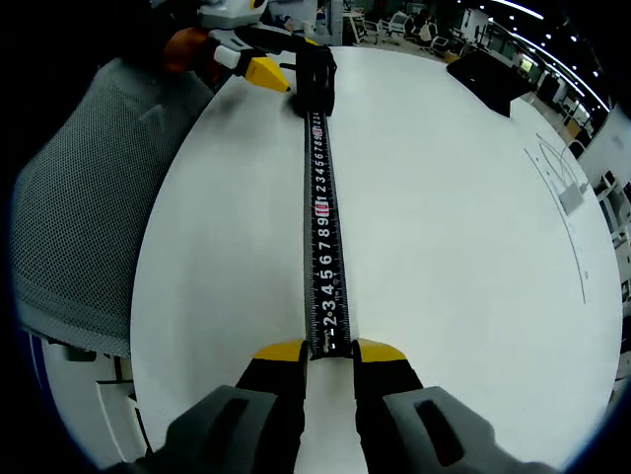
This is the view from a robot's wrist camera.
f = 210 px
How far into the scene is the blade at 322,207, counting from the camera?
[a] 3 inches
[b] 6 inches
-> b
Could you estimate how far the case at 317,80 is from the camera?
[a] 17 inches
[b] 7 inches
[c] 11 inches
[d] 4 inches
-> b
If I'm looking through this camera, how far away is point 314,408?
[a] 2 inches
[b] 4 inches
[c] 8 inches
[d] 1 inch
-> b
What's the spatial distance between the blade at 322,207 and the case at 317,80?
[a] 4 inches
[b] 6 inches
-> b
